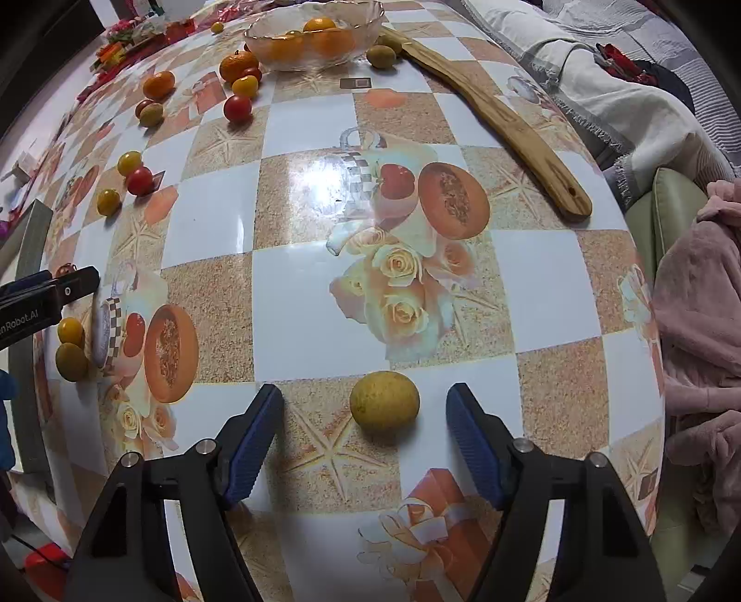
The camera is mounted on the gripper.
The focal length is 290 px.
Question: Someone sees this photo reflected in a mirror. Which half, left or right, should they look at to find the wooden spatula at (505, 125)?
Answer: left

Question: Making a collage where they overlap and the real depth order is kept, which of the wooden spatula at (505, 125) or the yellow-green lime at (384, 402) goes behind?
Answer: the wooden spatula

Question: To set a cup down right next to the wooden spatula at (505, 125), which side of the image should it go on, right or left?
Answer: right

Question: Suppose scene points in front of the lens get negative z values. Which object's z is the minimum of the two, the wooden spatula at (505, 125) or the yellow-green lime at (384, 402)?
Answer: the wooden spatula

